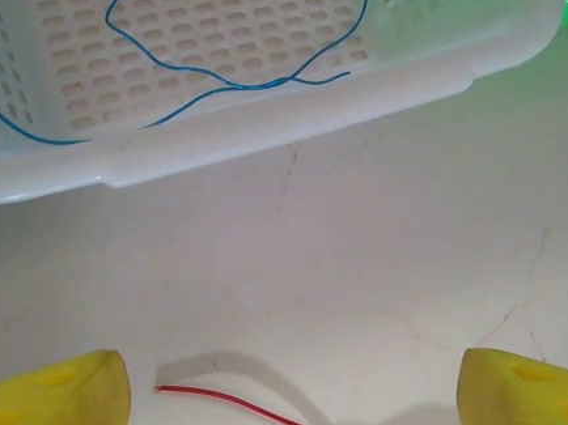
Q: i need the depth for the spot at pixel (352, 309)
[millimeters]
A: 286 mm
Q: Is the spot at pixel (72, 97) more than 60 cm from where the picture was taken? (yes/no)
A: No
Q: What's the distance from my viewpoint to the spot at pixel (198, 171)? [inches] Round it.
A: 11 in
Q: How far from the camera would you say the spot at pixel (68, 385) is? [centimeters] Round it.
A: 8 cm
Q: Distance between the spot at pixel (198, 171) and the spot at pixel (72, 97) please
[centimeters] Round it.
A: 7 cm
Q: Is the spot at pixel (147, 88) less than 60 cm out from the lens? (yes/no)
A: Yes
